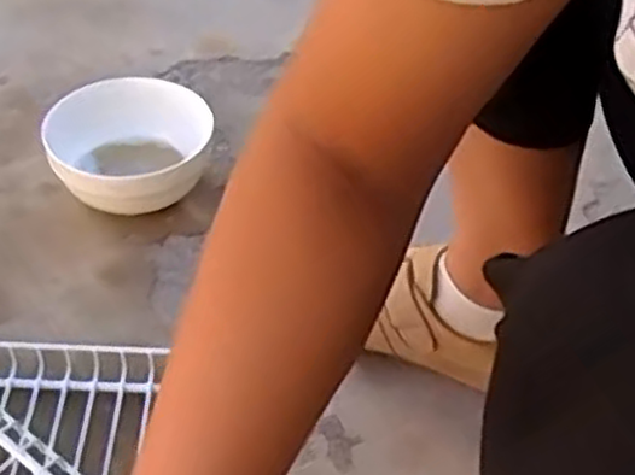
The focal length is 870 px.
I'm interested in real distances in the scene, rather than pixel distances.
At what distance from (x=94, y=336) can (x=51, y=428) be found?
8.0 cm

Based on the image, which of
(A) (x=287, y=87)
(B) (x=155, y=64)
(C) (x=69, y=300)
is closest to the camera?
(A) (x=287, y=87)

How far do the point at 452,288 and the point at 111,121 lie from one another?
35.6cm

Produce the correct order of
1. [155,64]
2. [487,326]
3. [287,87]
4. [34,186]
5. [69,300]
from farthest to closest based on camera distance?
[155,64], [34,186], [69,300], [487,326], [287,87]

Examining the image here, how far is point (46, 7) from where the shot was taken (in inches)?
38.43

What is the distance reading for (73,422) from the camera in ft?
1.956

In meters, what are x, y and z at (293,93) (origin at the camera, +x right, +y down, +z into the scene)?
(-0.009, -0.054, 0.330)

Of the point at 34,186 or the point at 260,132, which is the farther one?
the point at 34,186

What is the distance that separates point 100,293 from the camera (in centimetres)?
68.3

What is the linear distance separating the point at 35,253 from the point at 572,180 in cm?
43.4

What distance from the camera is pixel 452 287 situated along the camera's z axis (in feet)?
1.921

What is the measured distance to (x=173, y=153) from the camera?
30.92 inches

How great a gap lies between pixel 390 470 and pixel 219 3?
0.634m

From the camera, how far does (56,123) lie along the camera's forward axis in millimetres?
745

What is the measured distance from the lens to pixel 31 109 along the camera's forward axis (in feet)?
2.794

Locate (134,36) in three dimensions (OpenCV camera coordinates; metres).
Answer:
(-0.199, -0.219, 0.946)

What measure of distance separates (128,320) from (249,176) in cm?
35.0

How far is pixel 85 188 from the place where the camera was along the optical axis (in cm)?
68.8

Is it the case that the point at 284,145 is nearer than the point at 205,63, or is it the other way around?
the point at 284,145

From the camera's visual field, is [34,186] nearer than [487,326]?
No

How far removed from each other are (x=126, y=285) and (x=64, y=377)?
0.108 meters

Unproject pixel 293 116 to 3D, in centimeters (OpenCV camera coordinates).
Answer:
(-0.9, -4.6, 33.1)

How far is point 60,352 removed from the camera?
1.998ft
